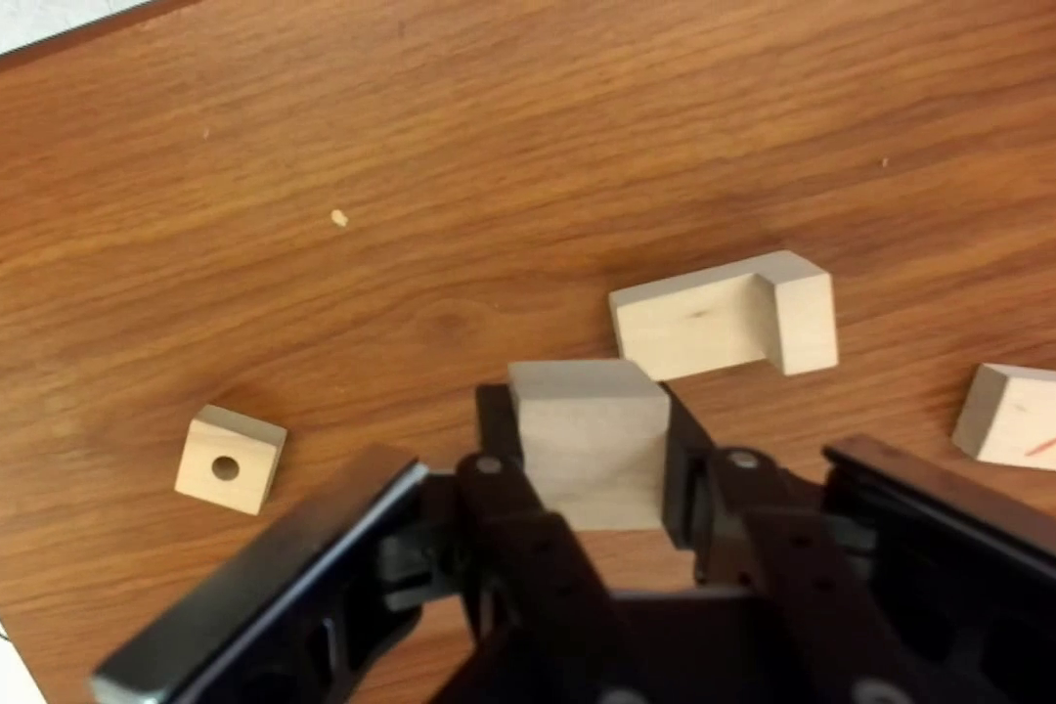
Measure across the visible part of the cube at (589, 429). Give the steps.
Physical size: about 4.1 cm
Endpoints: (588, 359), (592, 531)
Apparent size = sqrt((592 - 588)^2 + (531 - 359)^2) = 172 px
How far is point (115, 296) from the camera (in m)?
0.24
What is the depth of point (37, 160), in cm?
22.8
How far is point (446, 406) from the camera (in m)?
0.25
